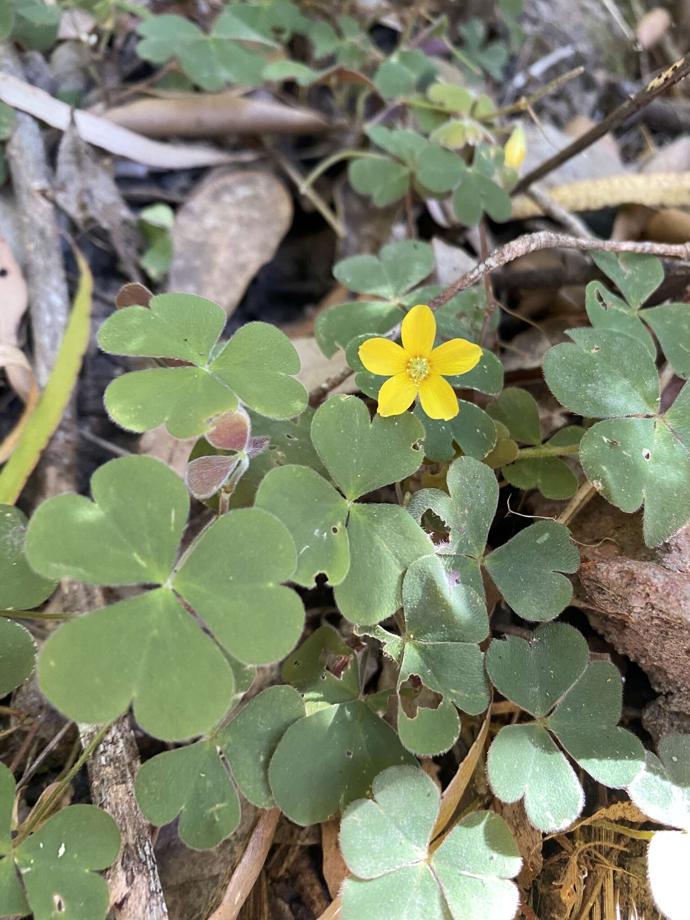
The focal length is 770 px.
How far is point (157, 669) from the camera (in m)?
0.090
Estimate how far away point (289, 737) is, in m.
0.101
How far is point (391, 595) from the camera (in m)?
0.102
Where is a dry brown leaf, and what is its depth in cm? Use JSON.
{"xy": [214, 116], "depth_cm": 17.4}
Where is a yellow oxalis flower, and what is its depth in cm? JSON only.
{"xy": [418, 366], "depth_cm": 10.7}
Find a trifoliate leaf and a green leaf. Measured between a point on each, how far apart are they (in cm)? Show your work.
Trifoliate leaf: pixel (159, 617), depth ≈ 9.2 cm
Green leaf: pixel (560, 715), depth ≈ 10.5 cm
Offset across the image ≈ 5.4 cm
Depth offset = 10.5 - 9.2 = 1.3 cm
Total distance = √(offset across the image² + depth offset²) = √(5.4² + 1.3²) = 5.6 cm
